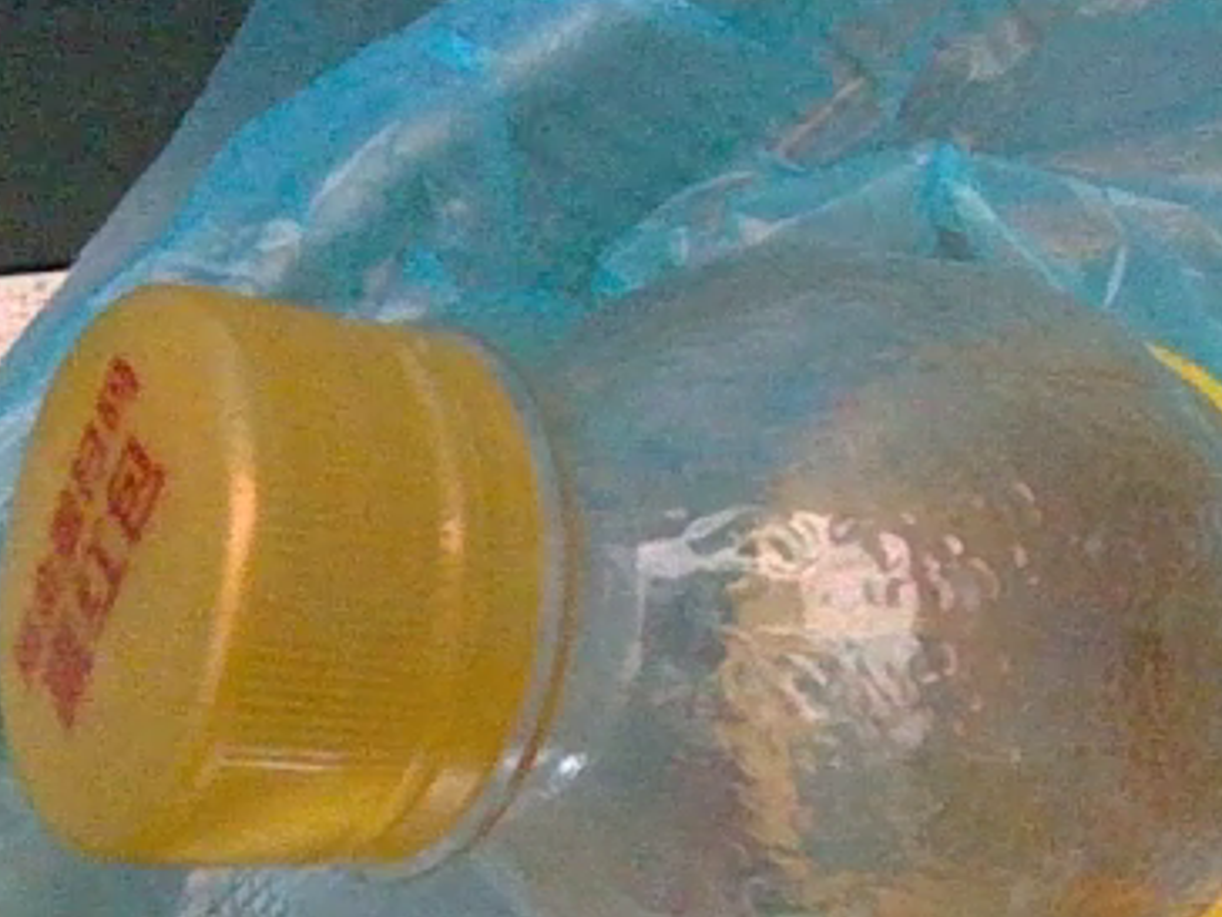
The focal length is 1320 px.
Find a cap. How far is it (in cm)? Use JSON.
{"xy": [280, 579], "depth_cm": 6.1}
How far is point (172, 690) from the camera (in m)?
0.060
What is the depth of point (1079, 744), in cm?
9.1
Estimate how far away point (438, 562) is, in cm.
6.8
